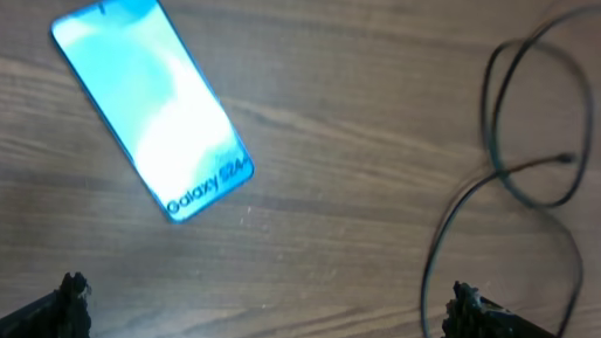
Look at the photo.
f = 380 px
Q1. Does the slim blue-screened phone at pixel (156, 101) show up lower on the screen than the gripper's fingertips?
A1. no

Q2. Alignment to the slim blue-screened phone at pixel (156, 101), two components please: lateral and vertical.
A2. left 0.082 meters, up 0.000 meters

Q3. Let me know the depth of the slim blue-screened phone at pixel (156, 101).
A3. roughly 0.269 meters

